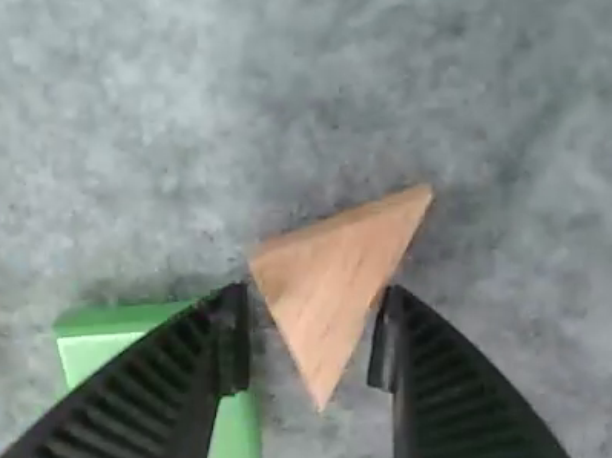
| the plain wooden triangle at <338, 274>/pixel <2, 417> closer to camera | The plain wooden triangle at <338, 274> |
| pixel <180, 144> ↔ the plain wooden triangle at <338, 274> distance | 0.04 meters |
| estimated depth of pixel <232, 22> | 0.11 meters |
